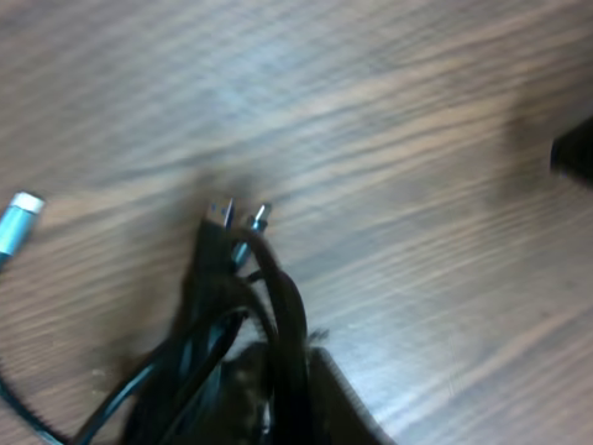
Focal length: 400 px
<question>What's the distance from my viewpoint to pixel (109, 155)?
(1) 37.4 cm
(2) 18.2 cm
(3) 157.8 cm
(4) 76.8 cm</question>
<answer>(2) 18.2 cm</answer>
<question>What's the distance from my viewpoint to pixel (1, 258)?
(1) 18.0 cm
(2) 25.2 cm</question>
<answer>(1) 18.0 cm</answer>
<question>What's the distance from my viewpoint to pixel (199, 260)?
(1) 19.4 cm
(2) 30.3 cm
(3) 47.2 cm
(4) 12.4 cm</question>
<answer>(1) 19.4 cm</answer>
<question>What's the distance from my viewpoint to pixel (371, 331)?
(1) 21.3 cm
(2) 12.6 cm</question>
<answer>(1) 21.3 cm</answer>
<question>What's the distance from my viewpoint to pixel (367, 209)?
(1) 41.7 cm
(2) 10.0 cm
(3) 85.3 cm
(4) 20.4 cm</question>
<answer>(4) 20.4 cm</answer>
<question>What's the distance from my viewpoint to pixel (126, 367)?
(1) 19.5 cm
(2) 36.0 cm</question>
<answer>(1) 19.5 cm</answer>
